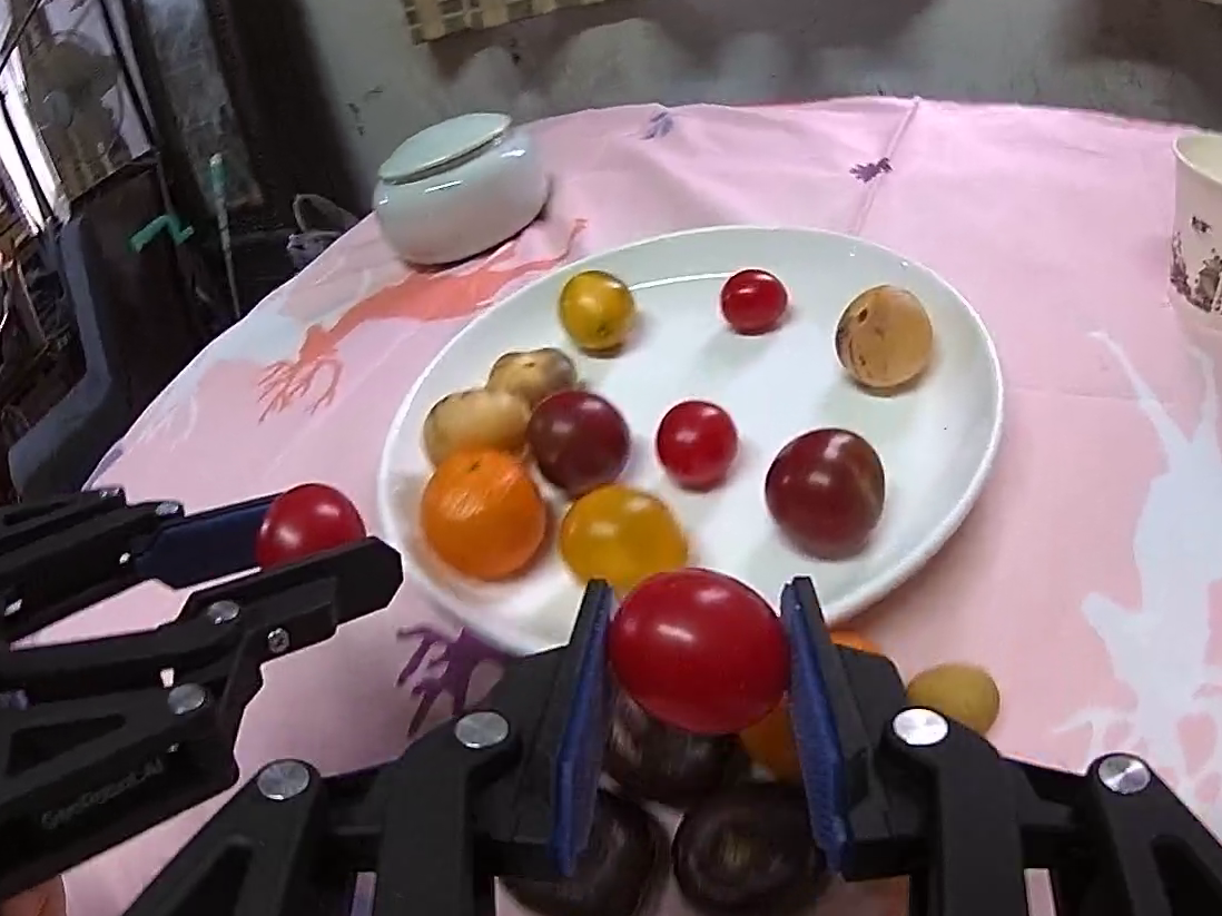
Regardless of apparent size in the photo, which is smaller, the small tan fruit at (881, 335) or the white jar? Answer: the small tan fruit
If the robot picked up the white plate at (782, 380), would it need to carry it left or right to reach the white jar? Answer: left
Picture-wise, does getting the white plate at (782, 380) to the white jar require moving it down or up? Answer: up
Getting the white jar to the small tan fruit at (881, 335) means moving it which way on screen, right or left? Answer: right
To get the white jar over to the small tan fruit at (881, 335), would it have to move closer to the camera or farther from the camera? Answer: closer
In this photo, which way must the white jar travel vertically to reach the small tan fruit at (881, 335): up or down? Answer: down
